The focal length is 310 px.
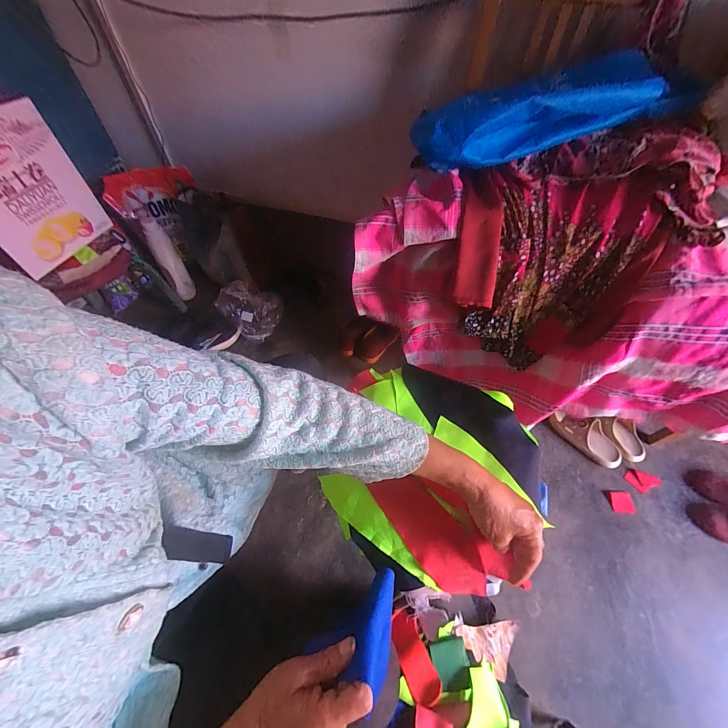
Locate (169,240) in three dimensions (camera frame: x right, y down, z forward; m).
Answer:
(-0.684, -0.433, 1.095)

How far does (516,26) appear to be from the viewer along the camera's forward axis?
1.910 feet

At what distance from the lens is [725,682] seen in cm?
66.9

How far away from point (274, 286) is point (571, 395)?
1070mm

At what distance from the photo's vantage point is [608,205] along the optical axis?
50.2 centimetres

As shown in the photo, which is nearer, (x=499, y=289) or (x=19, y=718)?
(x=19, y=718)

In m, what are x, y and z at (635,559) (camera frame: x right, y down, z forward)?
(0.687, 0.495, 0.789)

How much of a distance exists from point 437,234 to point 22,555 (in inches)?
23.02

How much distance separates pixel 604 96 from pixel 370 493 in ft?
2.301

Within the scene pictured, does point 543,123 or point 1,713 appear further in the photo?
point 543,123

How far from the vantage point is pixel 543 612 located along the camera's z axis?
28.56 inches

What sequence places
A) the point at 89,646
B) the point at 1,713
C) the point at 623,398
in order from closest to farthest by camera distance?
1. the point at 1,713
2. the point at 89,646
3. the point at 623,398

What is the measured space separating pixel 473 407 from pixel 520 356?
0.780 ft

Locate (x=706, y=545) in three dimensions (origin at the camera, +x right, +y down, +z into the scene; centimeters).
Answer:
(89.2, 47.2, 81.1)

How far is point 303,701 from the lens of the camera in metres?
0.266

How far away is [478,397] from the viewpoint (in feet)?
1.675

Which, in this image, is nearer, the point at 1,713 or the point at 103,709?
the point at 1,713

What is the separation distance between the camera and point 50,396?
16.5 centimetres

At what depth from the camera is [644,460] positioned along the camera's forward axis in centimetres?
90.6

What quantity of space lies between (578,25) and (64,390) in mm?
894

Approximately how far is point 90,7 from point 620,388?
5.352 ft

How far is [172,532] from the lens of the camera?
354 millimetres

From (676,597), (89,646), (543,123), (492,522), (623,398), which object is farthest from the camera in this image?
(676,597)
